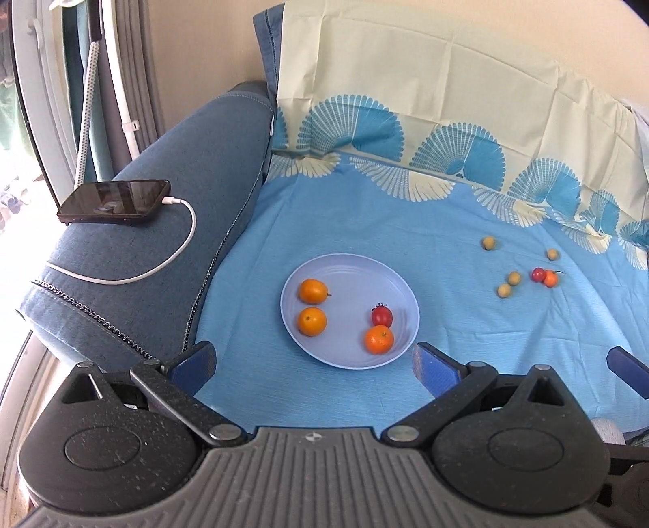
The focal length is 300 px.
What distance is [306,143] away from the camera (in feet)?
2.18

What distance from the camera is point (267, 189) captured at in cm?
62.4

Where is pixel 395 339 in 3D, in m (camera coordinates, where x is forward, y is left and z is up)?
(0.388, -0.106, -0.090)

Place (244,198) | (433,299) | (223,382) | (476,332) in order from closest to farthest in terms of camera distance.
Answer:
(223,382) → (476,332) → (433,299) → (244,198)

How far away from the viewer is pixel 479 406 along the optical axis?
75 millimetres

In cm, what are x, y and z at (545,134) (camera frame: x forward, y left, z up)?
(56.1, -60.5, 36.3)

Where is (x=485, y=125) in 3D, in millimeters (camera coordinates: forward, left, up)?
(591, -415, 358)

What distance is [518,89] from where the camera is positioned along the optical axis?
51.3 cm

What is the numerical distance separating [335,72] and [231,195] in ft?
1.26

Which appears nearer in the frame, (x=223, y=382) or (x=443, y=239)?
(x=223, y=382)

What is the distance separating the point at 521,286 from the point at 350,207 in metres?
0.38

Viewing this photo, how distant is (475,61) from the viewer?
501mm

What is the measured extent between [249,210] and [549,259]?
2.159 feet

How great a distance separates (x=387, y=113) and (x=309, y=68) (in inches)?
8.06

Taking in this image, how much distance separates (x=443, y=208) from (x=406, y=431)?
637mm

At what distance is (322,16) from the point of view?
19.54 inches

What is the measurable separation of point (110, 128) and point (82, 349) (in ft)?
2.35

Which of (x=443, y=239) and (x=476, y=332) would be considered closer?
(x=476, y=332)

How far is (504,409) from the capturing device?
6.2 cm

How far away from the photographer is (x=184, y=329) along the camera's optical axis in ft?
1.07

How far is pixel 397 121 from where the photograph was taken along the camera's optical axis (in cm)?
61.7

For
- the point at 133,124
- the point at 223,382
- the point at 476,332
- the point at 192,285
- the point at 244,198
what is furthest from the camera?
the point at 133,124

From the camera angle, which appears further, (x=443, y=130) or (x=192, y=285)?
(x=443, y=130)
